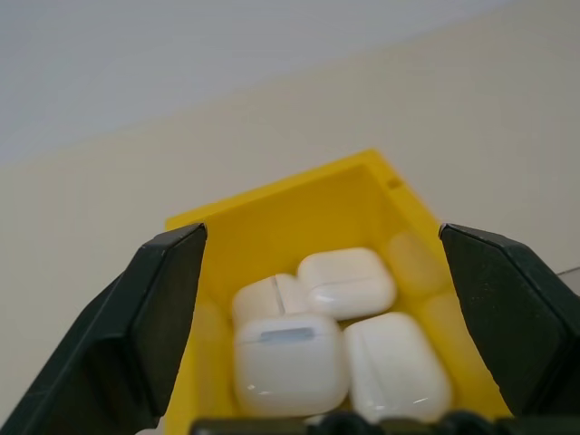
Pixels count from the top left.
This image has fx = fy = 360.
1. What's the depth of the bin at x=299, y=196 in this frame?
17.6 cm.
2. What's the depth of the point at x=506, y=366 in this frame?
7.3 cm.
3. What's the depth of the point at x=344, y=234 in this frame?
19.5 cm.
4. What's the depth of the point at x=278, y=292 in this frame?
18.9 cm.
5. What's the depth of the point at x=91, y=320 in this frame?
6.1 cm.
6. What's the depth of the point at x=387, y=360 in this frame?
15.6 cm.
